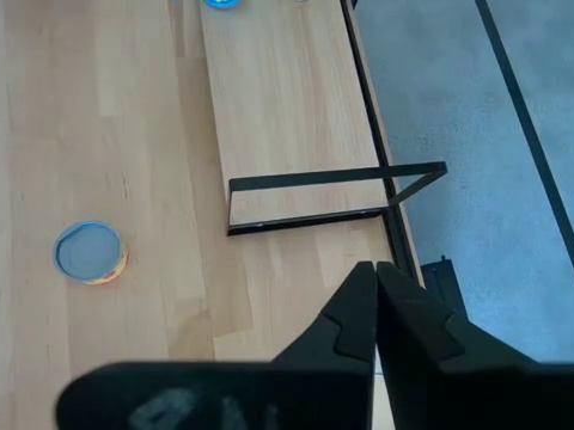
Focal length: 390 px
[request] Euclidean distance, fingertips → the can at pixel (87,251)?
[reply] approximately 39.4cm
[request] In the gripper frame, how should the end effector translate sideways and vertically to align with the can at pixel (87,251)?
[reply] 26.4cm to the left, 12.3cm down
